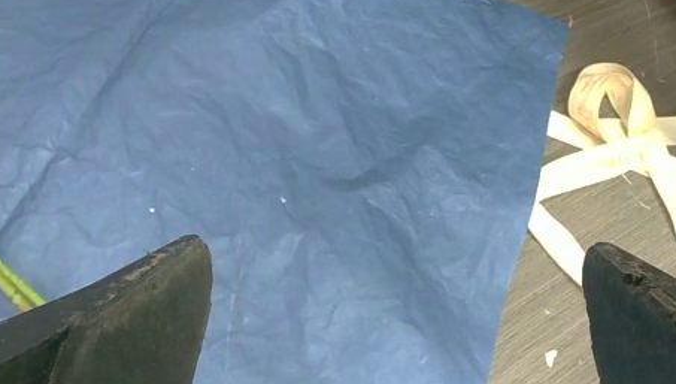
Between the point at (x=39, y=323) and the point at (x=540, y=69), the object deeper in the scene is the point at (x=540, y=69).
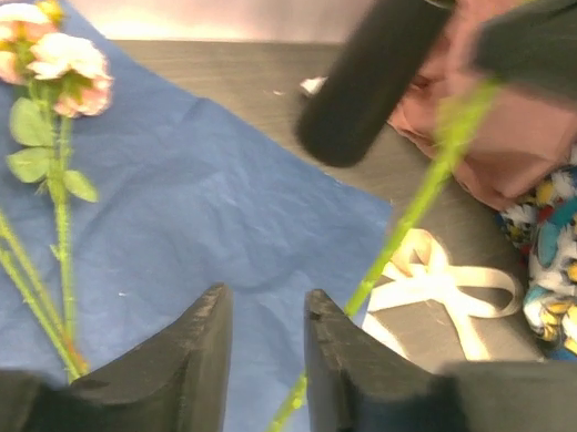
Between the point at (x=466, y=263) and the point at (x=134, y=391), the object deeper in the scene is the point at (x=466, y=263).
